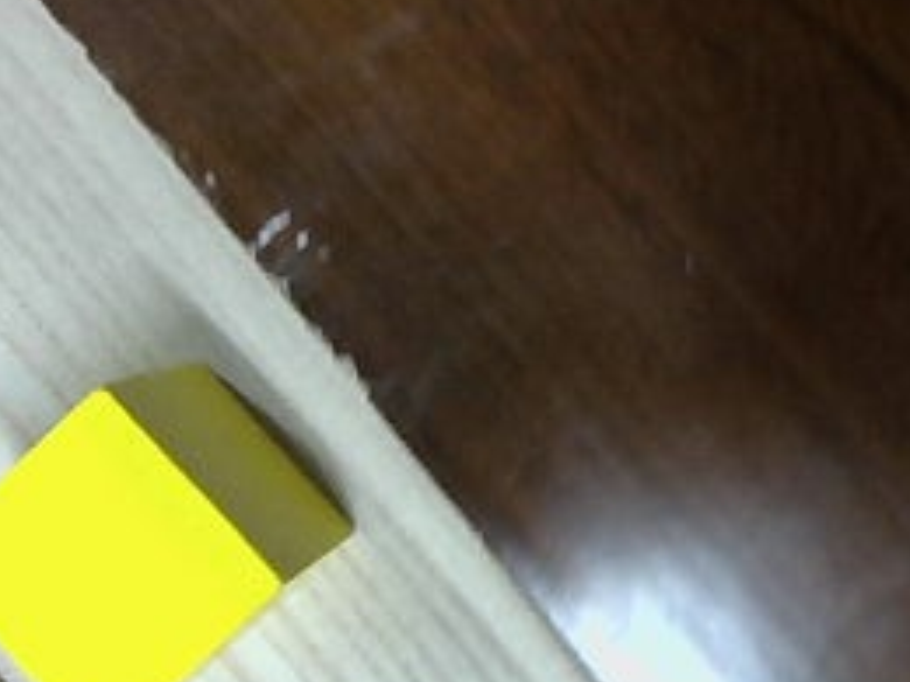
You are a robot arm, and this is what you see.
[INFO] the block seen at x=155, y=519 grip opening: 6.8 cm
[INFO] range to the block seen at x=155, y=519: 29.7 cm
